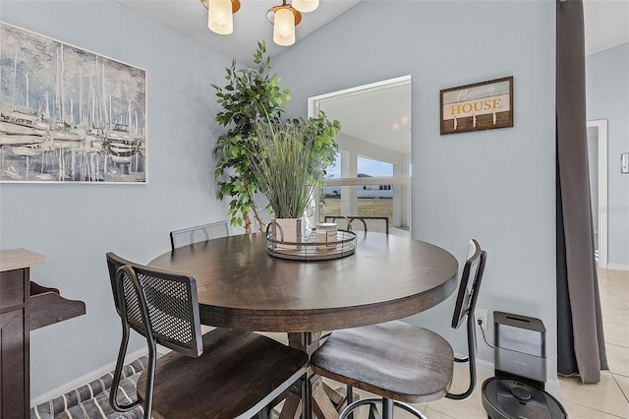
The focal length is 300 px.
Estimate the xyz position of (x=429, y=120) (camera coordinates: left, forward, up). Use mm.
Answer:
(-851, 2223, 655)

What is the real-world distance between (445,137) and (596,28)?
113 inches

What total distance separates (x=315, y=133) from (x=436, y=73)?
3.17 ft

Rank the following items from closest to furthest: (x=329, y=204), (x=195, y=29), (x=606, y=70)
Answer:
(x=195, y=29), (x=329, y=204), (x=606, y=70)

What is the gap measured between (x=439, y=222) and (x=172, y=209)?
2043 mm

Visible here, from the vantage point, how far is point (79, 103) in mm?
1805

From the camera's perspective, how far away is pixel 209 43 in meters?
2.58

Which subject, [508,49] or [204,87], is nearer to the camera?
[508,49]

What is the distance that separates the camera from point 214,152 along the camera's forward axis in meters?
2.67

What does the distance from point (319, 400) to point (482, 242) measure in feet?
4.88

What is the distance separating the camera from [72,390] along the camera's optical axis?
70.7 inches

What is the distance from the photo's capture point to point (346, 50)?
8.48 feet

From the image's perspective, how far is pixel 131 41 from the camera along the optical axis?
2.07 meters

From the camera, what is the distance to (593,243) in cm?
189

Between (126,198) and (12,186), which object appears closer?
(12,186)

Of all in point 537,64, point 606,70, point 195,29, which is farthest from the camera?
point 606,70

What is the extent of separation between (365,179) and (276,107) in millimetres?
1016

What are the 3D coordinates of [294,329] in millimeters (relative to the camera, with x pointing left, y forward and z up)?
(49, 728, -290)

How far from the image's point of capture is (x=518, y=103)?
6.21ft

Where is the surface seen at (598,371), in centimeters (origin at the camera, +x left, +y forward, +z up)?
(-174, 185, -99)

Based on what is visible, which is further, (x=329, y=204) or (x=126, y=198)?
(x=329, y=204)

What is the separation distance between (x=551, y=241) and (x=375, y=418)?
1.47 meters

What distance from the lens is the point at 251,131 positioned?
249 cm
